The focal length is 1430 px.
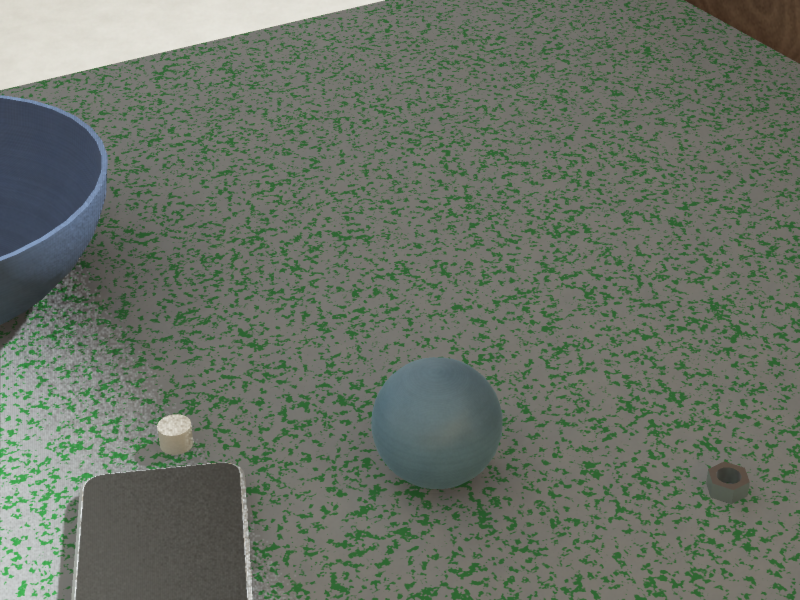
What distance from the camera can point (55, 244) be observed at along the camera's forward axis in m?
0.679

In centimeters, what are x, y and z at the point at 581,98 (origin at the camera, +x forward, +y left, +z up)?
(92.9, -11.8, 13.1)

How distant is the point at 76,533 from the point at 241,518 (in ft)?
0.226

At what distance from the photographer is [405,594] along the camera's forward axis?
57.6 centimetres

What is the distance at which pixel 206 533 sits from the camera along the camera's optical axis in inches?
23.40

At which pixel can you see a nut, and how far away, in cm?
(729, 476), 62.4 cm

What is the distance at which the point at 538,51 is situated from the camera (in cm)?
98.9

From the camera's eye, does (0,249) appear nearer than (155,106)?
Yes

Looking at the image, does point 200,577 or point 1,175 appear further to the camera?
point 1,175

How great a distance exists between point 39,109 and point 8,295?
5.92 inches

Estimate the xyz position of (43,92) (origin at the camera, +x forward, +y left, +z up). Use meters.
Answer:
(0.950, 0.237, 0.138)

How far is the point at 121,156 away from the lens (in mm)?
877

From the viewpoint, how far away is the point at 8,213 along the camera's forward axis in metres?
0.796

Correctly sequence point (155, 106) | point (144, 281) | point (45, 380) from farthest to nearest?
point (155, 106) > point (144, 281) > point (45, 380)

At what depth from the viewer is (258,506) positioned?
61.9 cm

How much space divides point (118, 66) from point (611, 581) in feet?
1.838

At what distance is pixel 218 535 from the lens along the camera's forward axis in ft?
1.947

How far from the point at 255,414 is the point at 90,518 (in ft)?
0.328
